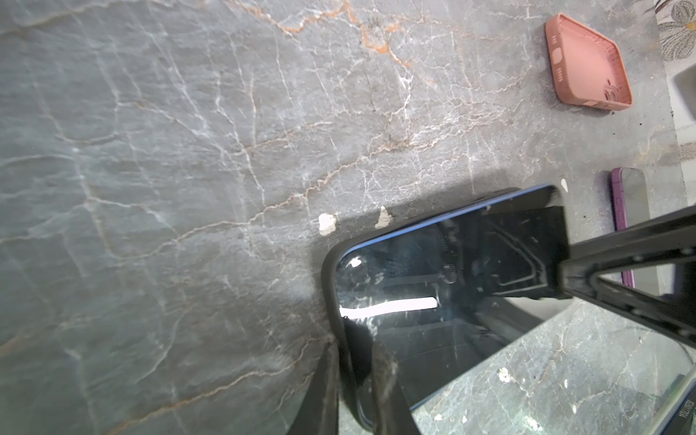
From the camera's view, relative to the phone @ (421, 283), the pink case @ (591, 79) is on the right.
Vertical direction in the photo, the pink case @ (591, 79) to the phone: down.
Distance to the camera of the pink case @ (591, 79), compared with the phone: farther.
